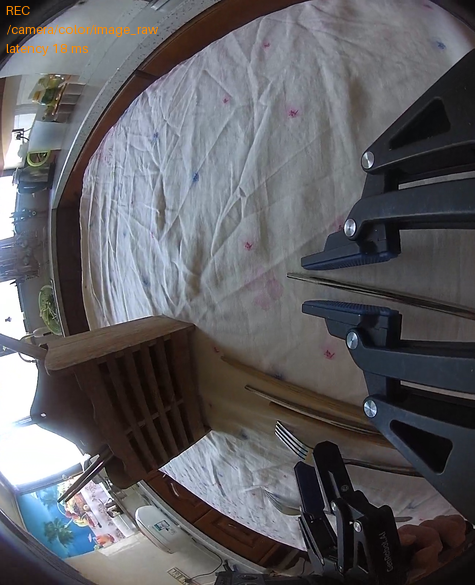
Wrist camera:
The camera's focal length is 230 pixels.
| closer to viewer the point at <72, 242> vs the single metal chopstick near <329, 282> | single metal chopstick near <329, 282> |
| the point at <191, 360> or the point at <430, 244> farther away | point at <191, 360> |
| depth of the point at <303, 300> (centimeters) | 13.5 |
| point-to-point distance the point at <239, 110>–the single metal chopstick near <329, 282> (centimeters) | 14.1 |
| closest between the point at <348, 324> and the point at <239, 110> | point at <348, 324> |
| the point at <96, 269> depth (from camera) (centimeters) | 34.1 |
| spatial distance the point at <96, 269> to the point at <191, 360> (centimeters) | 27.8 |
